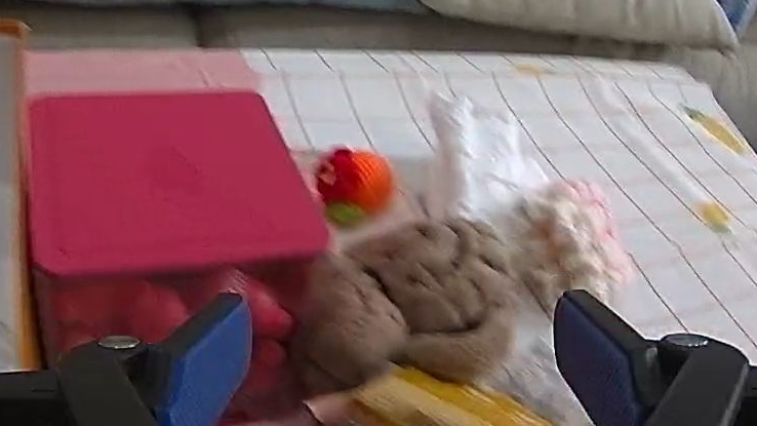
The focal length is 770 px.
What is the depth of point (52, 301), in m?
0.264
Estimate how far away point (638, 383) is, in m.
0.101
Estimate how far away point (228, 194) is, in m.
0.314
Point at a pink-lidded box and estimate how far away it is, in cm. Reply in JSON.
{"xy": [168, 179], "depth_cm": 31.2}
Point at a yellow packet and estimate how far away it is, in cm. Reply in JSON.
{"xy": [461, 420], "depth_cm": 29.4}
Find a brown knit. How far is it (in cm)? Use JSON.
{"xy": [409, 297], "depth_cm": 36.1}
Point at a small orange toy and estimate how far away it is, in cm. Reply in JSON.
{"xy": [358, 179], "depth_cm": 47.7}
